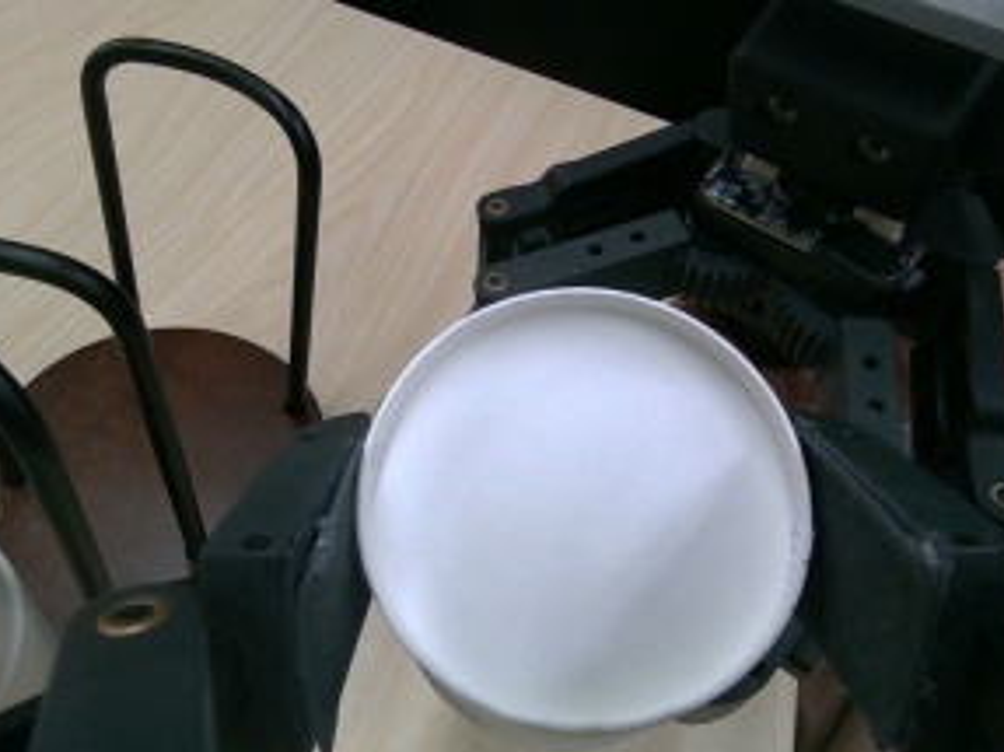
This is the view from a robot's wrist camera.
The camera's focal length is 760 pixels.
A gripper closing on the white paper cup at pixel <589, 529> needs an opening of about 2.0in.
